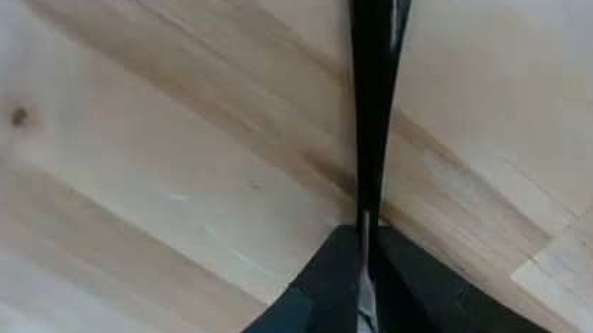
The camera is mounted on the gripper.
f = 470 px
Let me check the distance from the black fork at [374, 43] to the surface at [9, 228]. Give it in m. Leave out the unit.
0.095
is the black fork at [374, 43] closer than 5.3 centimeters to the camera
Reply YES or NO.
NO.
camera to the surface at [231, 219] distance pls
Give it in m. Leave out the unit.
0.108
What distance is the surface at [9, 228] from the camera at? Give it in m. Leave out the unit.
0.116
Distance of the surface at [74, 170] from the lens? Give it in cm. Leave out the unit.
10.7
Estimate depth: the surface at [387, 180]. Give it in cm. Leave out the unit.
9.9
